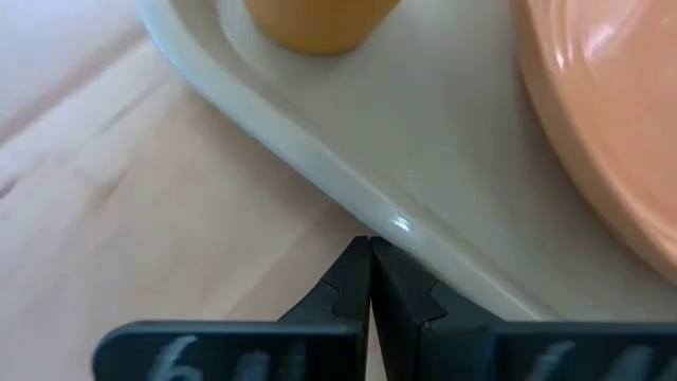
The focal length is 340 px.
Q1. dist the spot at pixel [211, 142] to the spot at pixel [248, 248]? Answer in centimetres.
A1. About 3.7 centimetres

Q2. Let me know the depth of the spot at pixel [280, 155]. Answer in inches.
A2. About 4.0 inches

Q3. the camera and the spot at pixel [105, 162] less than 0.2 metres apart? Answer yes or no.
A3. Yes

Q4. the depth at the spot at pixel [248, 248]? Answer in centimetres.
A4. About 11.0 centimetres

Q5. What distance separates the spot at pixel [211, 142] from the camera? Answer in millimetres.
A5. About 112 millimetres

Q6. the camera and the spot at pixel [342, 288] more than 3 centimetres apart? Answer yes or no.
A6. Yes

